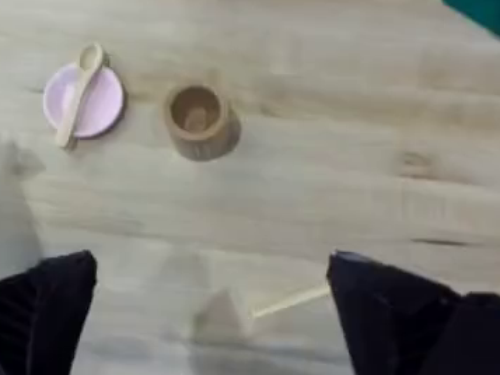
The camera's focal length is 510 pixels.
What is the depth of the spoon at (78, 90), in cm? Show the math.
Physical span ≈ 10.9 cm
Opposite edges: (56, 143), (98, 44)
Span in the image = √((98 - 56)² + (143 - 44)²) = 108 px
Depth = focal length · physical span / span in the image = 510 · 10.9 / 108 = 51.5 cm
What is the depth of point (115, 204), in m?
0.490
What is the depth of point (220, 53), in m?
0.512
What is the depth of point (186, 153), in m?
0.478
